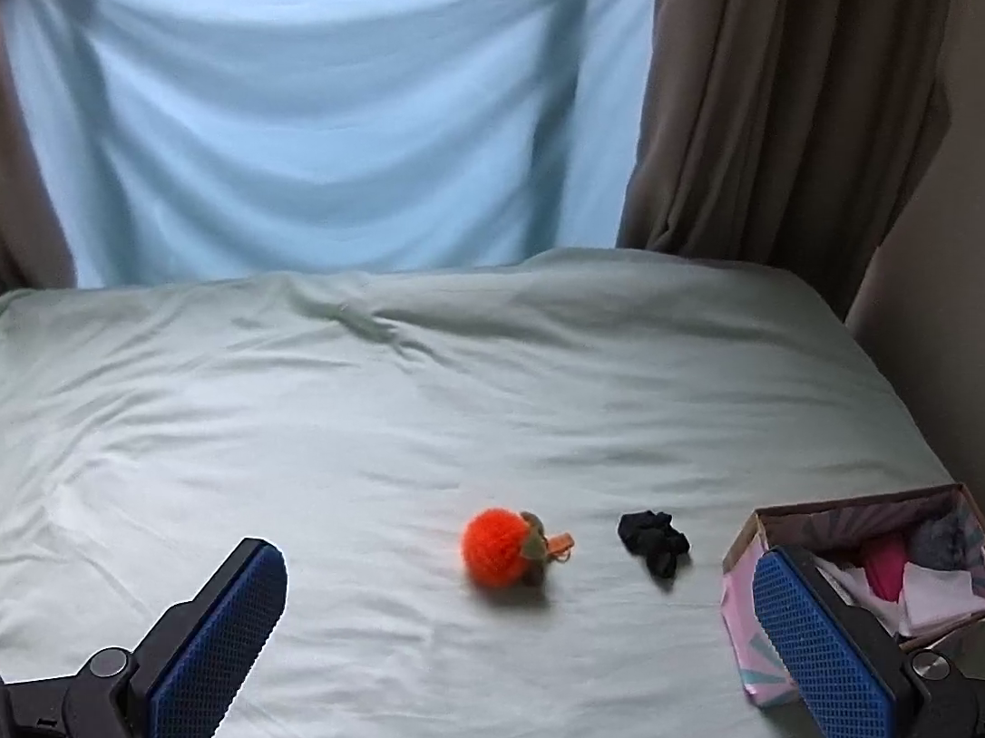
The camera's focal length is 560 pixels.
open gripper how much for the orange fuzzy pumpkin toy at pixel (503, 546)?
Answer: I'd say 6.7 cm.
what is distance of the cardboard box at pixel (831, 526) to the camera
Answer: Approximately 50.9 cm.
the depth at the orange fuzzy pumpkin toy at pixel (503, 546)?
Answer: 50.1 cm.
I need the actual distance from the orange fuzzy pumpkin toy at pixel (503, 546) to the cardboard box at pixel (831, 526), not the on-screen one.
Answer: It's about 33.8 cm.
